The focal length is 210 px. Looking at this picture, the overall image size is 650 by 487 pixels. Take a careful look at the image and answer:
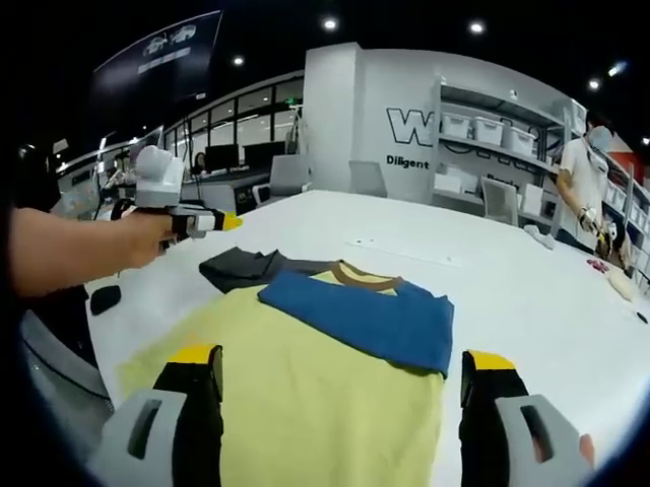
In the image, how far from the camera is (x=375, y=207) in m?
0.858

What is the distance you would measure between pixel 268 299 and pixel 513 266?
1.940 feet

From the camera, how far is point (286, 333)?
10.29 inches

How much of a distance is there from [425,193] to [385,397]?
101.09 inches

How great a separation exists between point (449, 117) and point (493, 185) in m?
0.885

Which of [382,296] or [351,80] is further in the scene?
[351,80]

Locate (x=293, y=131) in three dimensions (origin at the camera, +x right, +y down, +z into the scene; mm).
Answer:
(-546, -1493, 2244)

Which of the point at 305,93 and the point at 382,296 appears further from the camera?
the point at 305,93

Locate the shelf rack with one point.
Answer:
[498,152]

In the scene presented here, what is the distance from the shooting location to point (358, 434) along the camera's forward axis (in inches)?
5.68

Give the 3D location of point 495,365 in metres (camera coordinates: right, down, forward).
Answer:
(0.073, 0.052, 0.070)

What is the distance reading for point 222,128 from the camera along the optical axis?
3.442 m

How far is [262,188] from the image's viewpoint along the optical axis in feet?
6.871

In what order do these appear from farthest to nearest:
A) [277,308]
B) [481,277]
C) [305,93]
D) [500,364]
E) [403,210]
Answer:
[305,93] > [403,210] > [481,277] > [277,308] > [500,364]

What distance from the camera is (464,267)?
1.405 ft

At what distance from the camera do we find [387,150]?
2.335 metres

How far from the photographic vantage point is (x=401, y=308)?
11.81 inches

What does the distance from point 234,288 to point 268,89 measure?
13.279 ft
